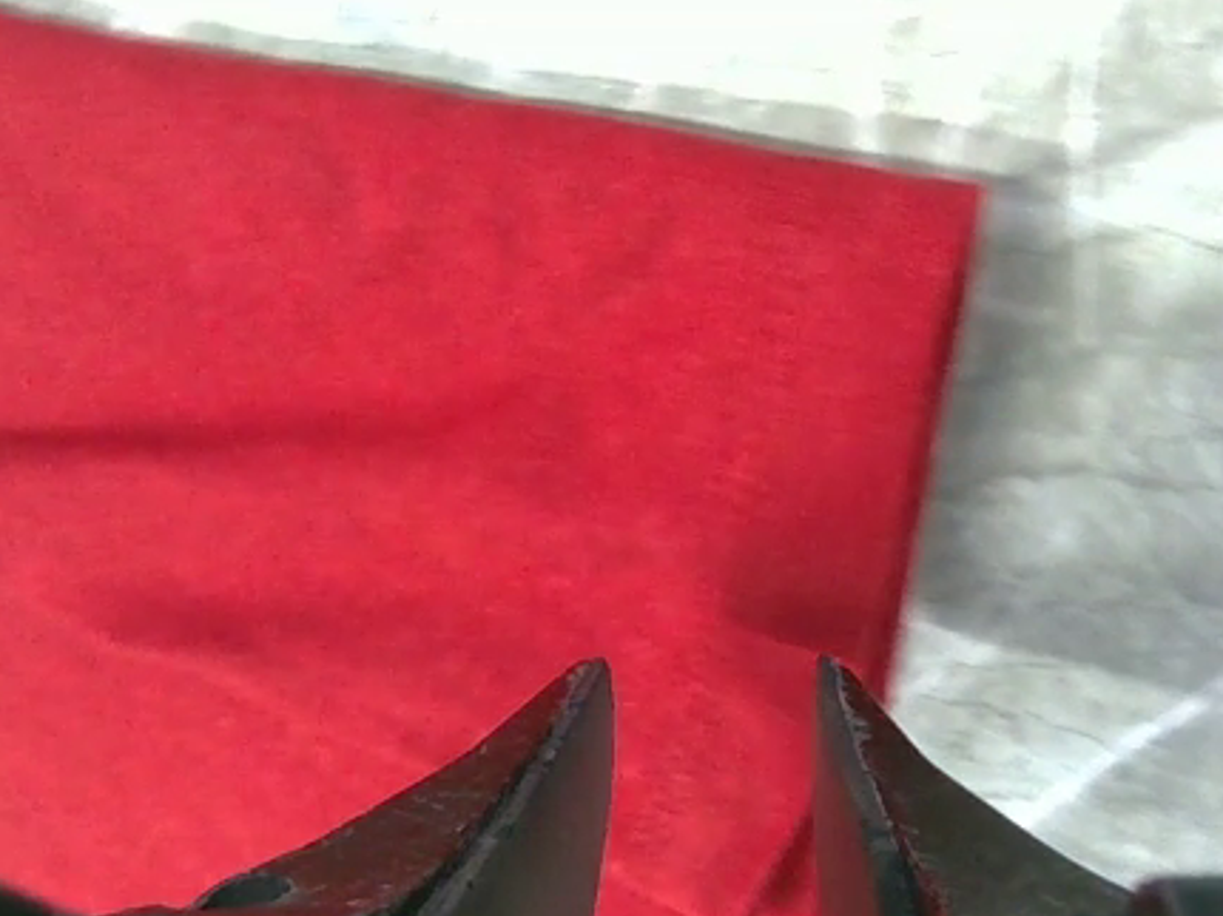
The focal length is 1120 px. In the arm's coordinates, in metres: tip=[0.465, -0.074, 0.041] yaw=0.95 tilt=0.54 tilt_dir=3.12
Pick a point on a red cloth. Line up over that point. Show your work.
Red cloth: at (274, 411)
Where the gripper would land: (761, 613)
Error right in the image ≈ -0.082 m
Error up in the image ≈ 0.024 m
Image right, in the arm's axes = (cos(yaw), sin(yaw)) = (cos(0.95), sin(0.95)) = (0.582, 0.813)
Image up, in the arm's axes = (-sin(yaw), cos(yaw)) = (-0.813, 0.582)
Move = error right × image right + error up × image up = -0.082 × (0.582, 0.813) + 0.024 × (-0.813, 0.582) = (-0.067, -0.053) m
Target = tip + move = (0.465, -0.074) + (-0.067, -0.053) = (0.398, -0.127) m
Distance to move = √((-0.067)² + (-0.053)²) = 0.085 m
Lined up already (within 0.02 m)? 0.085 ≥ 0.02, so no
